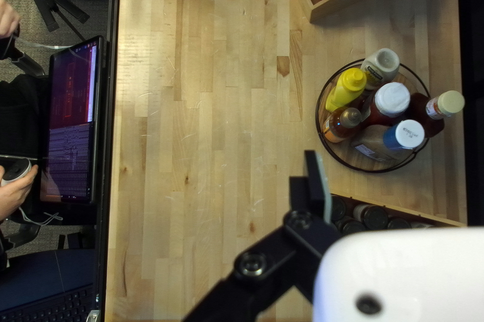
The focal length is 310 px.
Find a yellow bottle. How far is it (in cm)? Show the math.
Position in the image: (351, 82)
Edge pixels: (336, 85), (356, 97)
Size in the image = sqrt((356 - 336)^2 + (97 - 85)^2) = 23 px
Real size: about 4.2 cm
Distance = focal length * real size / size in the image = 310 * 4.2 / 23 = 56.6 cm
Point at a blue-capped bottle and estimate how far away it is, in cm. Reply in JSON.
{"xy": [385, 143], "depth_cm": 51.0}
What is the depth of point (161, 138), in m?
0.682
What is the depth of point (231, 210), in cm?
67.1
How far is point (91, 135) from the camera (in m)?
0.668
